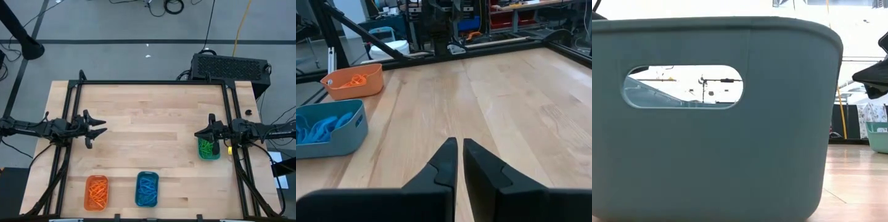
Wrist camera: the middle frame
How close are the fingertips to the blue basket at (324, 143), distance-wise? Answer in mm. A rough figure will do. Spell it out.
two hundred eighty-one millimetres
